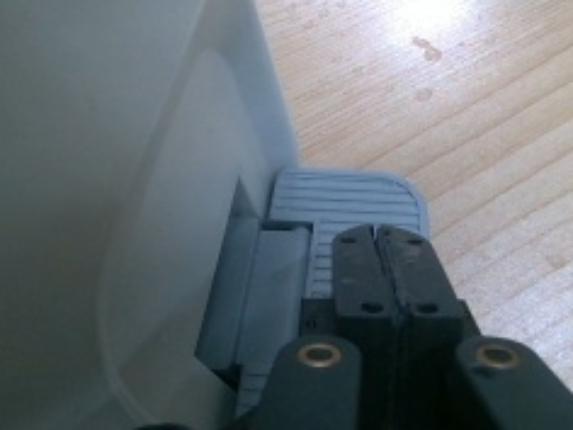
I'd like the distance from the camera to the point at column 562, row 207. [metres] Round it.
approx. 0.13 metres
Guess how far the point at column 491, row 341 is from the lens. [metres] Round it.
approx. 0.07 metres
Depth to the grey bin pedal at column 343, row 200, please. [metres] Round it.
approx. 0.12 metres
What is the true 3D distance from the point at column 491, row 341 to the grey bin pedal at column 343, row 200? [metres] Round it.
approx. 0.05 metres
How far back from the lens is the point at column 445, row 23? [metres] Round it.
approx. 0.18 metres
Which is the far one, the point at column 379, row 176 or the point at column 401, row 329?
the point at column 379, row 176
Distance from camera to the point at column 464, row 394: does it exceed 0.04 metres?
yes
